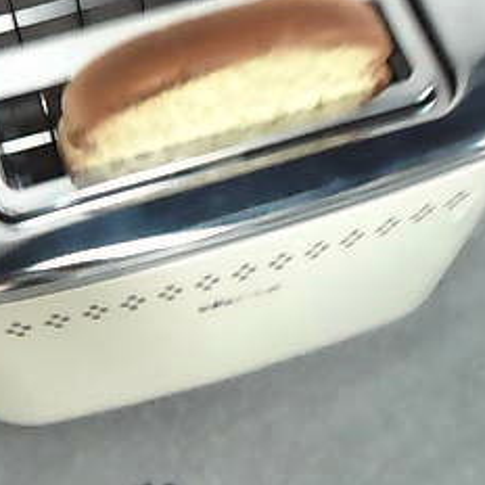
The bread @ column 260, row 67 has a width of 4 centimeters.
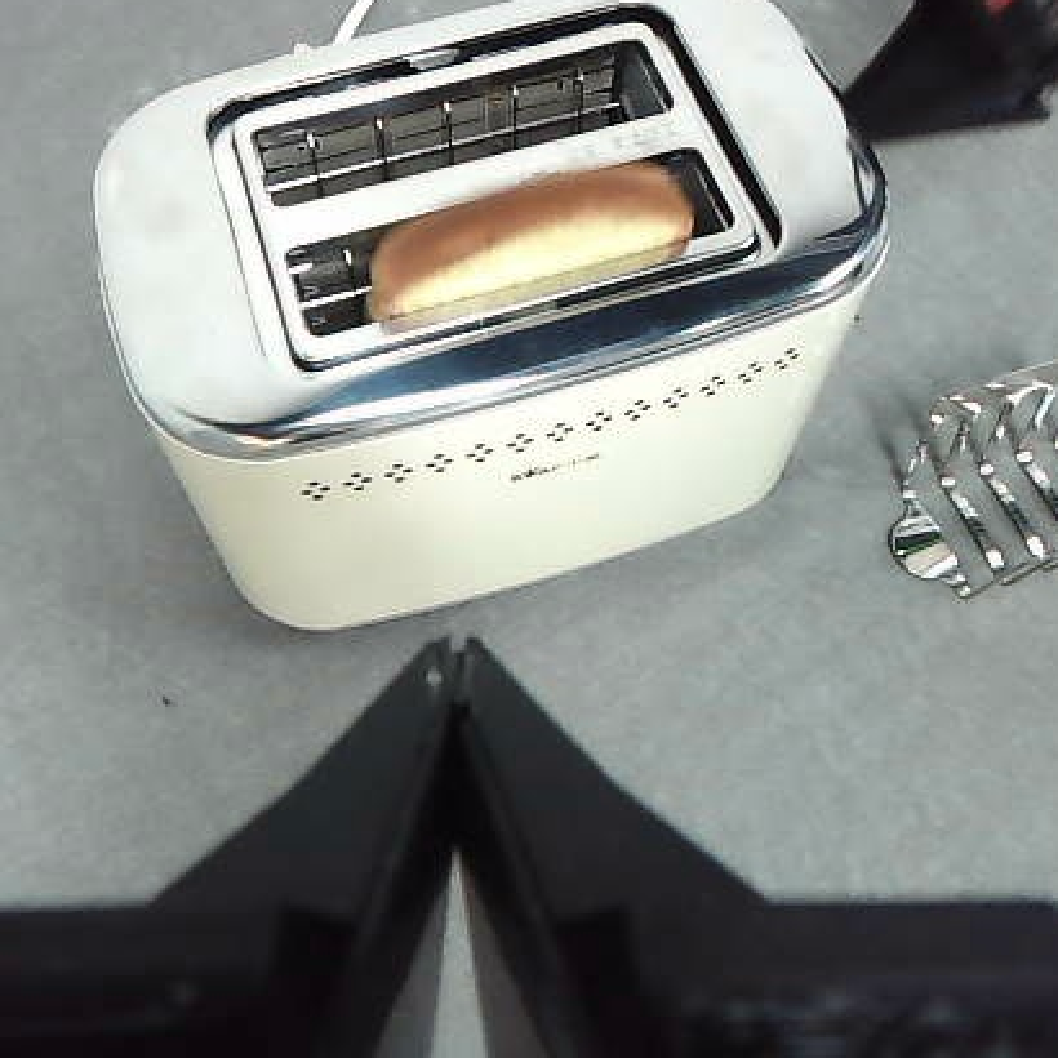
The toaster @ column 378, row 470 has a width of 24 centimeters.
